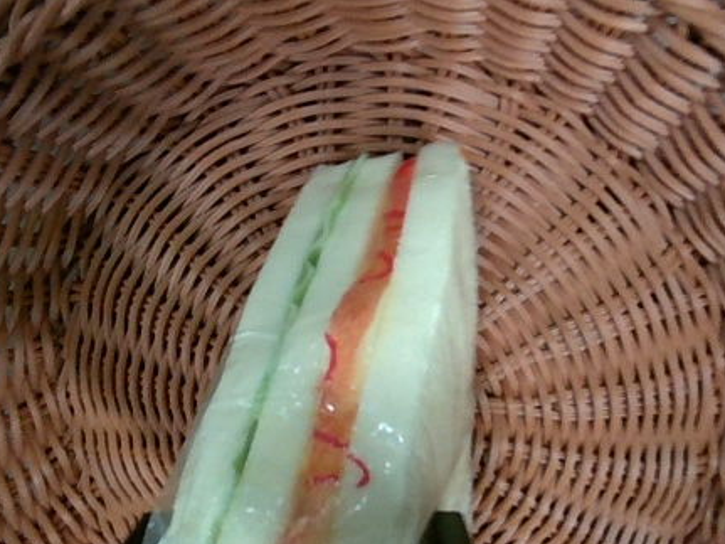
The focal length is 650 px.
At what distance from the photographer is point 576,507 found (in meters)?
0.215

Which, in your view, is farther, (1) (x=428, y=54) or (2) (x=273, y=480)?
(1) (x=428, y=54)

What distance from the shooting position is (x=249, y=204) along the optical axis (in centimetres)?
21.8

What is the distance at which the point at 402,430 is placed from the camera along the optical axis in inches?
5.28

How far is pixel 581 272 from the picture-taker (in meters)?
0.204

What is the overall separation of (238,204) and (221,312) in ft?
0.121

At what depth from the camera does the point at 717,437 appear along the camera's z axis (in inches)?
8.00

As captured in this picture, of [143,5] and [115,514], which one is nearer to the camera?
[143,5]

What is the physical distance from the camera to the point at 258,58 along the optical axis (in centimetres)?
19.8

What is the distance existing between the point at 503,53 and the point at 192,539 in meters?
0.148

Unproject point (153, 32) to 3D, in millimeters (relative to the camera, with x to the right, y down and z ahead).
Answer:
(-58, -66, 183)

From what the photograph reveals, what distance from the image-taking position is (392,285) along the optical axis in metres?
0.151

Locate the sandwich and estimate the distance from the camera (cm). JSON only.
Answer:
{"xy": [350, 403], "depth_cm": 13.5}

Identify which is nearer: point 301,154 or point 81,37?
point 81,37

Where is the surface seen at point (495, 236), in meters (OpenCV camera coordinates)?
(0.043, -0.011, 0.208)

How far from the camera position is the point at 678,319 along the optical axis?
0.201 metres

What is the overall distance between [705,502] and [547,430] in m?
0.054

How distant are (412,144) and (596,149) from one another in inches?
2.20
